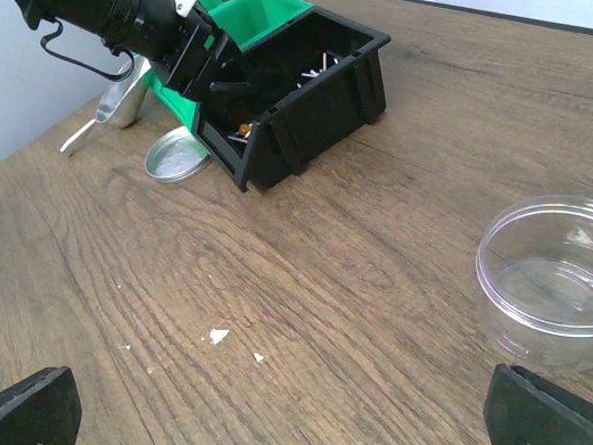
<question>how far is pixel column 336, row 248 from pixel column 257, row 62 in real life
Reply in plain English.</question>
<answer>That's roughly 22.5 centimeters.</answer>
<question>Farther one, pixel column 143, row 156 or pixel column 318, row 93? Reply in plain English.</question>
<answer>The more distant is pixel column 143, row 156.</answer>
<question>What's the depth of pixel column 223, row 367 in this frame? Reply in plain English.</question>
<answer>The camera is 32.1 centimeters from pixel column 223, row 367.</answer>
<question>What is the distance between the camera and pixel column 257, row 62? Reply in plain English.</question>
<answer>Roughly 46.3 centimeters from the viewpoint.</answer>
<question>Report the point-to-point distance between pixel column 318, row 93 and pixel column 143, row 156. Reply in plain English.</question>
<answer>~24.9 centimeters</answer>
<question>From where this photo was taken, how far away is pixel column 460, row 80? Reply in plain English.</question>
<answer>Approximately 45.2 centimeters.</answer>
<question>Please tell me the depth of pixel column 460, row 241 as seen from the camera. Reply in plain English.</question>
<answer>It's 33.3 centimeters away.</answer>
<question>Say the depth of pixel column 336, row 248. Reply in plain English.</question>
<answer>The camera is 36.1 centimeters from pixel column 336, row 248.</answer>
